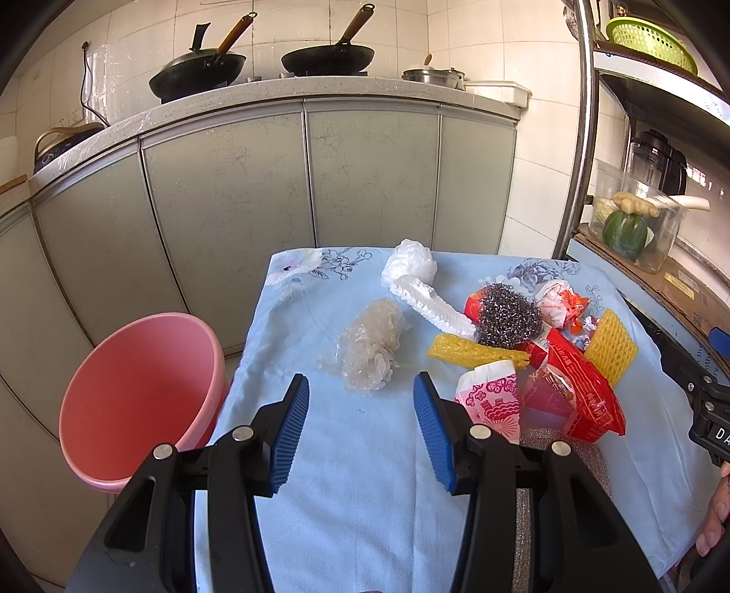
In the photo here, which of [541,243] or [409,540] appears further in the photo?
[541,243]

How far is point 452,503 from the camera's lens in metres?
0.145

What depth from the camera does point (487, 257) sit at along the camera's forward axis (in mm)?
376

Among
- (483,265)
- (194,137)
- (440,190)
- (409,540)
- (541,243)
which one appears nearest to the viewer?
(409,540)

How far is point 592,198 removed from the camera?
0.385m

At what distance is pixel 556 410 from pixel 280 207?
26.84 inches

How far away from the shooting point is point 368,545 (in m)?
0.125

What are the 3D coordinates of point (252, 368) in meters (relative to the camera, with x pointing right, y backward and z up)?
(-0.096, -0.225, -0.051)

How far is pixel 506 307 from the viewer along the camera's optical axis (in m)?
0.224

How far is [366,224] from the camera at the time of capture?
777mm

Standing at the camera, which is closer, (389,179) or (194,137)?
(194,137)

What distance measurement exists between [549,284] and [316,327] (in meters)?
0.268

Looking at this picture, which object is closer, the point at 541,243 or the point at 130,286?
the point at 130,286

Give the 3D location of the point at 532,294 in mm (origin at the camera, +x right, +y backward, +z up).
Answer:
(227, -331, 20)

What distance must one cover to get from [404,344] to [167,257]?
2.121 feet

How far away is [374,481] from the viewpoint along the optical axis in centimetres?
16.1

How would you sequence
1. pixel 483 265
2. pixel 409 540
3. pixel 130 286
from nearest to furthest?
pixel 409 540 < pixel 483 265 < pixel 130 286

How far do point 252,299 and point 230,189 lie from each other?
32.1cm

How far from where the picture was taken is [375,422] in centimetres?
19.8

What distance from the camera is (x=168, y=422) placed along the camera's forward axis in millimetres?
315

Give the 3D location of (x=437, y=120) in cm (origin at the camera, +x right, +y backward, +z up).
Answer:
(21.2, -66.2, 54.8)

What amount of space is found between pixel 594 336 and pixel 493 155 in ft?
2.887

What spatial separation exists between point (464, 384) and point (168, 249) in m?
0.708
